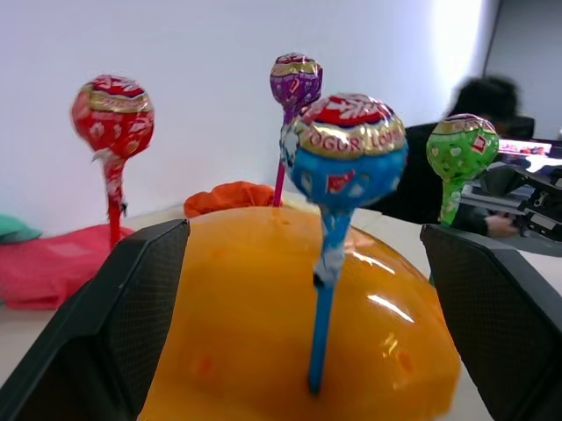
How long would a straight line from the surface at (92,110) to the surface at (508,267) be?
I get 0.205 m.

How do the surface at (288,58) and the surface at (128,272) compare, which is closer to the camera?
The surface at (128,272) is closer.

camera to the surface at (472,339) distance pls
I'd say 0.077 m.

From this vantage point, how far off is the surface at (508,267)?
About 0.068 m from the camera.

What is the distance between the surface at (23,230) and the surface at (288,58), measured point to point?
Around 0.545 m.

